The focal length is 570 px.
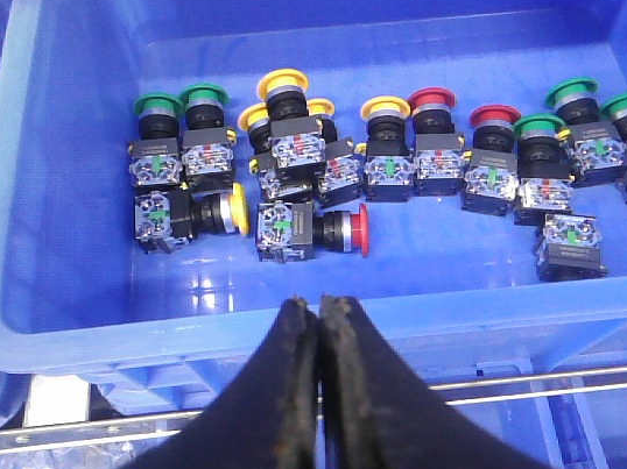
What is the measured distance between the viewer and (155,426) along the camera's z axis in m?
0.347

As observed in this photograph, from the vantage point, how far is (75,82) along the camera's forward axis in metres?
0.331

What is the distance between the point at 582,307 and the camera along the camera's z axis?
0.739 feet

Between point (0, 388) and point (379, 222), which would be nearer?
point (0, 388)

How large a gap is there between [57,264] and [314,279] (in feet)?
0.557

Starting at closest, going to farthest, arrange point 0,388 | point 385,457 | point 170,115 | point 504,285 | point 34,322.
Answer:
point 385,457
point 34,322
point 0,388
point 504,285
point 170,115

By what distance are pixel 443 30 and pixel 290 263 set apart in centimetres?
25.2

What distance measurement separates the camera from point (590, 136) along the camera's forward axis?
408mm

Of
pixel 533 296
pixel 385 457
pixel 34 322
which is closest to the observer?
pixel 385 457

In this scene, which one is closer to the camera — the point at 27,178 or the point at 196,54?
the point at 27,178

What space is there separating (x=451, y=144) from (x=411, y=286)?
0.107 metres

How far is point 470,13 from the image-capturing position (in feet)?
1.620

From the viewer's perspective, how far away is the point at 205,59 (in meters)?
0.478

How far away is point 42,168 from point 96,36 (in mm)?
135

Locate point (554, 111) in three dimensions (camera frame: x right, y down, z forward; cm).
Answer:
(19.0, -9.8, 44.9)

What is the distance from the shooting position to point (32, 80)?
0.280m

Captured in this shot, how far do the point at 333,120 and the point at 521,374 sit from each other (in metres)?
0.232

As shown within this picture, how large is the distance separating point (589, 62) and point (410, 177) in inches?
7.94

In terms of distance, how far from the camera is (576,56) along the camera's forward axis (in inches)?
18.70

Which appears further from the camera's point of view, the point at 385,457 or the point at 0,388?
the point at 0,388

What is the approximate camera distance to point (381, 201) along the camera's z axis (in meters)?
0.424

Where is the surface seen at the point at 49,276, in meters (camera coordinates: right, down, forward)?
(-0.127, 0.020, 0.278)

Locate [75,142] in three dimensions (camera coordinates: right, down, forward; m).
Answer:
(-0.135, -0.052, 0.323)
